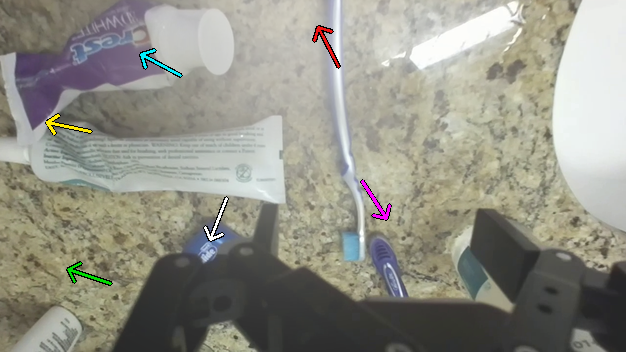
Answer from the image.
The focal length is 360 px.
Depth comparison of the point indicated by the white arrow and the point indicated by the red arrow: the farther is the point indicated by the white arrow.
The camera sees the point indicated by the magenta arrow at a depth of 0.26 m.
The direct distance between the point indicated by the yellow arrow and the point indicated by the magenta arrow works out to 0.21 m.
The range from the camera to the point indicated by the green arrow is 0.28 m.
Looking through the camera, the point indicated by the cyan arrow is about 0.19 m away.
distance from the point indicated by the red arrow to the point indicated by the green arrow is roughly 0.26 m
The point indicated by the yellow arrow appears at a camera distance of 0.19 m.
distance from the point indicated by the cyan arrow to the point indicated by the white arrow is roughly 0.12 m
